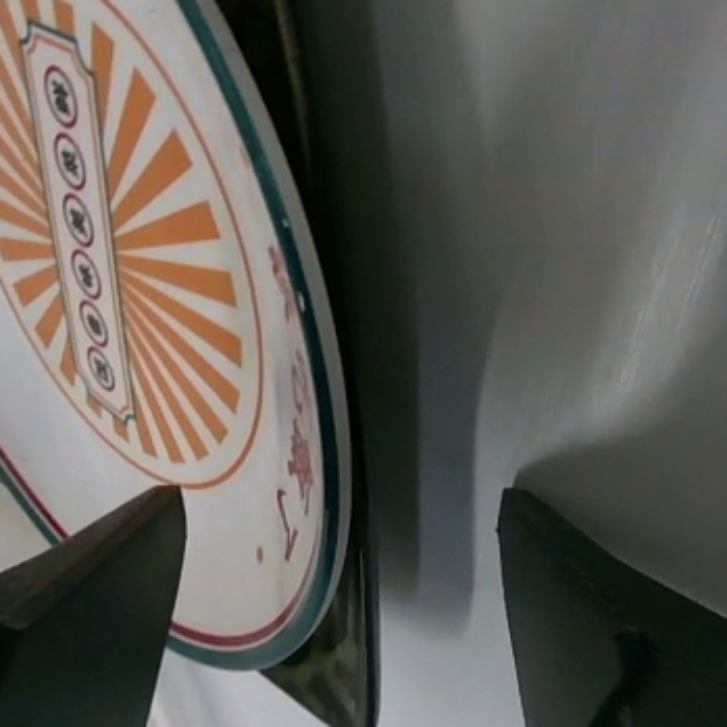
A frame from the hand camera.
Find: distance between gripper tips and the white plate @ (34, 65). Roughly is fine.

approx 11 cm

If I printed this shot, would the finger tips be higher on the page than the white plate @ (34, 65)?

no

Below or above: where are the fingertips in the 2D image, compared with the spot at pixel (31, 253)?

below

